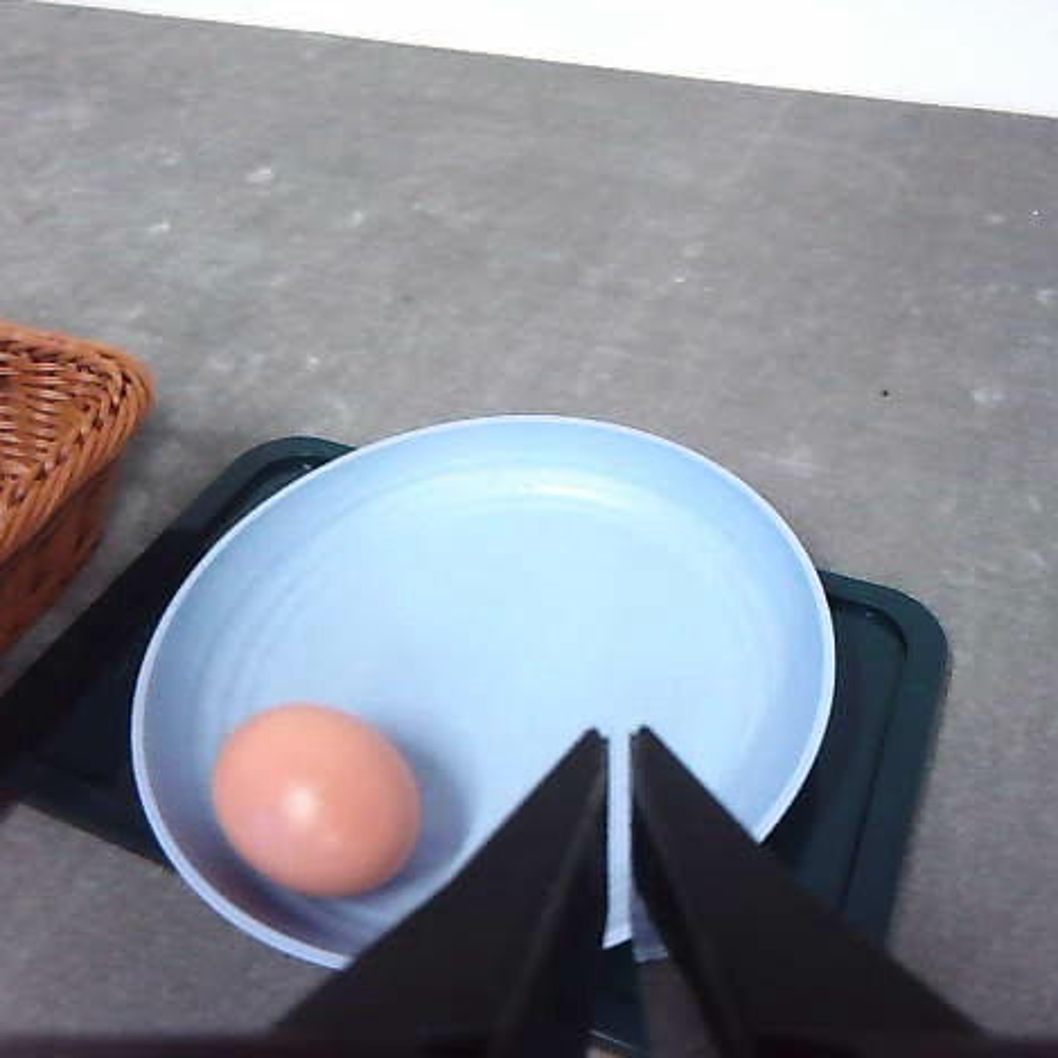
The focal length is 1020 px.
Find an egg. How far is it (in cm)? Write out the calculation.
Position in the image: (314, 797)
Endpoints: (242, 726), (392, 876)
Size in the image = √((392 - 242)² + (876 - 726)²) = 212 px
Real size ≈ 5.4 cm
Depth = focal length × real size / size in the image = 1020 × 5.4 / 212 = 26.0 cm
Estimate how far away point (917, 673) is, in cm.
31.5
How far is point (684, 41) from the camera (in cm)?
65.4
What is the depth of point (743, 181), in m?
0.561
